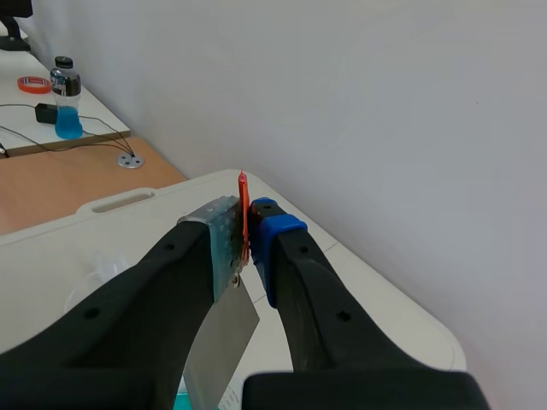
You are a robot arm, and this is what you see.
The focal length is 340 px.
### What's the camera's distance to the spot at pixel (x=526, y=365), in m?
0.564 meters

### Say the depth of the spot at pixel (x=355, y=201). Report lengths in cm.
67.6 centimeters

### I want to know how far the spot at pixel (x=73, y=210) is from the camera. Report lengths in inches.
31.0 inches

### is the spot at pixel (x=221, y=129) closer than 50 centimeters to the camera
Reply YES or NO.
NO

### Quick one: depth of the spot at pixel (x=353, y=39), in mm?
573 millimeters

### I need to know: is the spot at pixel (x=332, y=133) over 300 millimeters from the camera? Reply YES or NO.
YES

